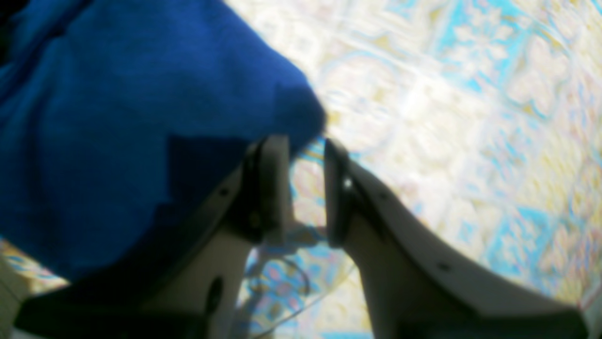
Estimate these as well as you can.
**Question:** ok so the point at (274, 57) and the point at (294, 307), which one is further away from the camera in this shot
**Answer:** point at (294, 307)

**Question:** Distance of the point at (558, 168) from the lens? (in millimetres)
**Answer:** 296

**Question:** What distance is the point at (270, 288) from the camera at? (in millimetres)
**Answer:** 229

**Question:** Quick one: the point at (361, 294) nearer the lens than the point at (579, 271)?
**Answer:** yes

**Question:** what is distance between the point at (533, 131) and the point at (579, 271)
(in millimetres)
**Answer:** 259

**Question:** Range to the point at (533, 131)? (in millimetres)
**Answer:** 271

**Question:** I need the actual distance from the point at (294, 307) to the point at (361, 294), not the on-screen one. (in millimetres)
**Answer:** 70

